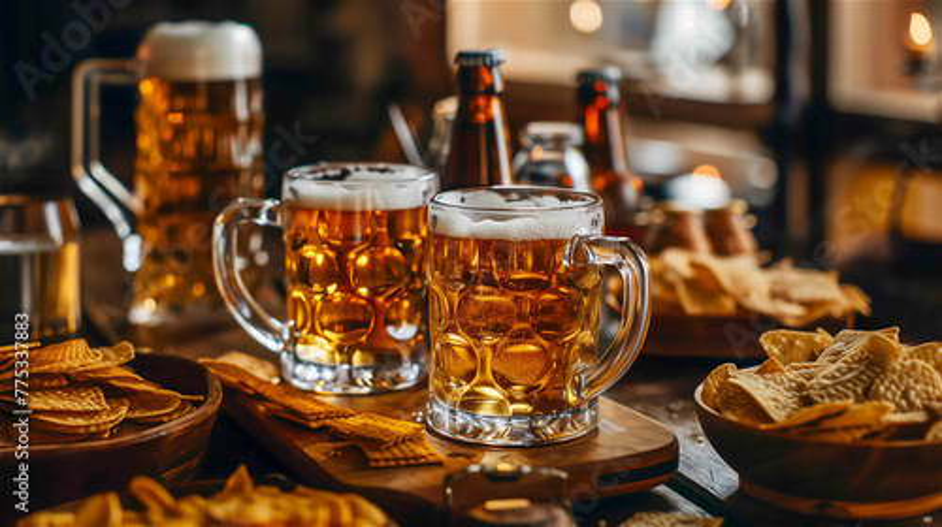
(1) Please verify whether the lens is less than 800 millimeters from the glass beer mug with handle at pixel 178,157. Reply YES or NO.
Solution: NO.
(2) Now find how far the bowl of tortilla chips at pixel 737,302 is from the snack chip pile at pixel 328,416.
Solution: 304 millimeters.
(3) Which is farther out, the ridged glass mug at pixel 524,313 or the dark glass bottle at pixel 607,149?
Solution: The dark glass bottle.
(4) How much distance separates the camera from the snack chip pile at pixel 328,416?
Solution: 815 millimeters.
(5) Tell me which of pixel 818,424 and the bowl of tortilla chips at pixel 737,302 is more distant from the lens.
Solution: The bowl of tortilla chips at pixel 737,302.
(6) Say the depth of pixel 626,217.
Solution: 1104 millimeters.
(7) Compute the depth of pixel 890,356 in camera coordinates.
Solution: 746 millimeters.
